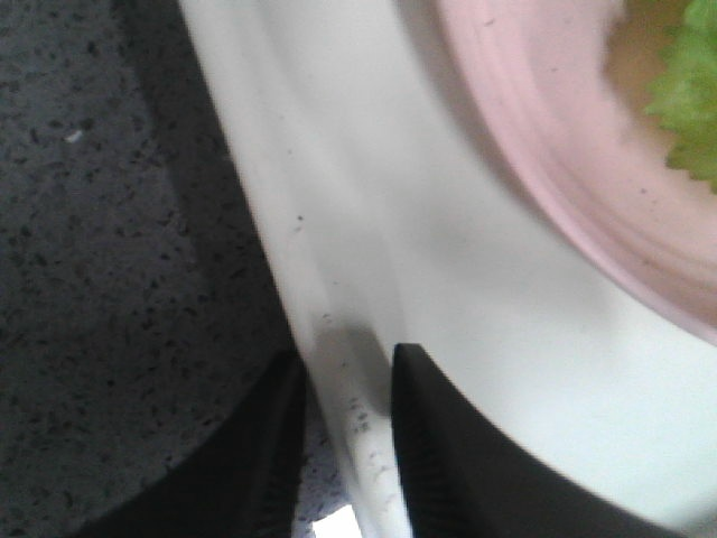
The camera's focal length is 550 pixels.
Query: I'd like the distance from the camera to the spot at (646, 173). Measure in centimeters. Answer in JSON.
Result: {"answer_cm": 13.3}
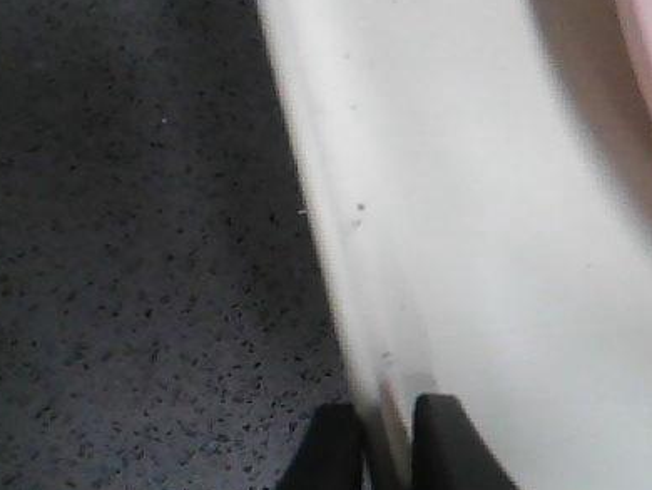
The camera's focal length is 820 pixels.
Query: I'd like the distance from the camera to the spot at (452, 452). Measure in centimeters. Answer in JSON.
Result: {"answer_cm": 9.7}
